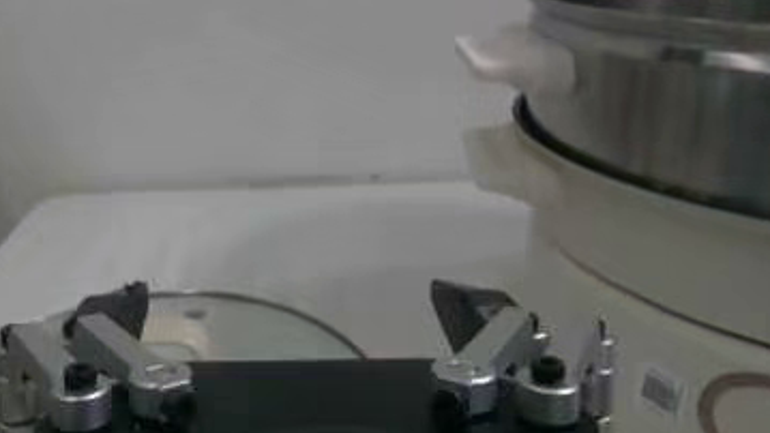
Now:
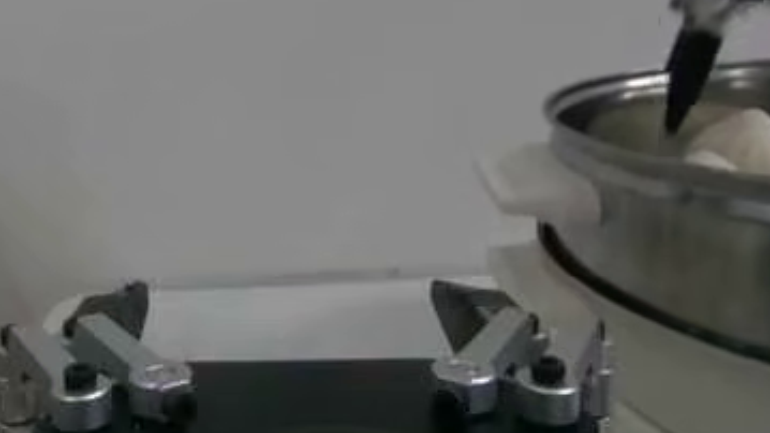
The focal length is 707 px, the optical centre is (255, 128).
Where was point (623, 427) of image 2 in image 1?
[588, 292]
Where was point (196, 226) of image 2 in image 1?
[179, 127]
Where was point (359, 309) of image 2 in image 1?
[338, 209]
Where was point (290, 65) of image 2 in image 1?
out of view
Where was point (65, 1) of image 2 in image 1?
out of view
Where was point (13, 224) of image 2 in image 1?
out of view
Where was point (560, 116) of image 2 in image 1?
out of view
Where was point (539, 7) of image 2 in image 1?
out of view
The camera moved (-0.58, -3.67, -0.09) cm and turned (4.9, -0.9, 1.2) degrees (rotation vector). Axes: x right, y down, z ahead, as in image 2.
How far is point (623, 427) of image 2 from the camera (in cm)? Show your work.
Match in image 1: (588, 292)
Lens distortion: small
Without the rotation = (588, 292) rotated by (-4.9, 0.9, -1.2) degrees = (614, 351)
Shift in y = 351 - 427 = -76 px
Pixels from centre = 351 - 128 = 223 px
Depth = (focal length * move down - pixels from centre * move ahead) / shift = (707 * (-3.67) - 223 * (-0.09)) / (-76) = (-2594.69 - (-20.07)) / (-76) = -2574.62 / (-76) = 33.9 cm
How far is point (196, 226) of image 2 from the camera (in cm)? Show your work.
Match in image 1: (179, 127)
Lens distortion: small
Without the rotation = (179, 127) rotated by (-4.9, 0.9, -1.2) degrees = (191, 189)
Shift in y = 189 - 226 = -37 px
Pixels from centre = 189 - 128 = 61 px
Depth = (focal length * move down - pixels from centre * move ahead) / shift = (707 * (-3.67) - 61 * (-0.09)) / (-37) = (-2594.69 - (-5.49)) / (-37) = -2589.2 / (-37) = 70.0 cm
